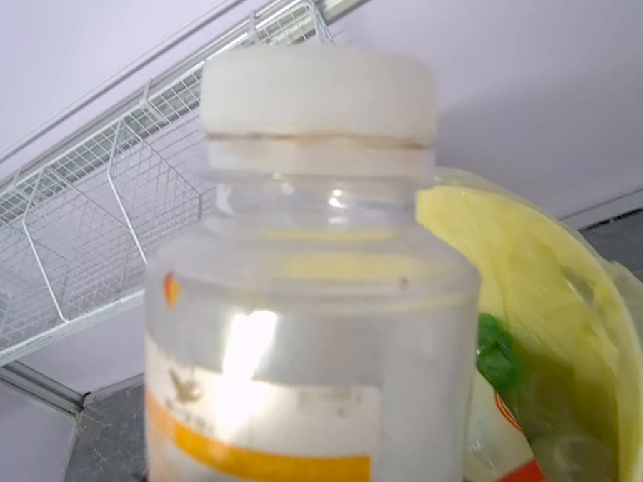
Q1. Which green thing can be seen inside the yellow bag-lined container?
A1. A crumpled-looking green object

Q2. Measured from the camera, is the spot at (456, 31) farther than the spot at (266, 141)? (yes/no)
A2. Yes

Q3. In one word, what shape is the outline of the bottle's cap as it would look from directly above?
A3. Round

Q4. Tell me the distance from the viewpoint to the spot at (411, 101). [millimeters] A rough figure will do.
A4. 69 mm

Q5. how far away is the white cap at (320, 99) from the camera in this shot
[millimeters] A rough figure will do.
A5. 67 mm

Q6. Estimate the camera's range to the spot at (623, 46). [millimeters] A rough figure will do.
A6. 479 mm

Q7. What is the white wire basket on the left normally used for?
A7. It is used for storing or displaying items.

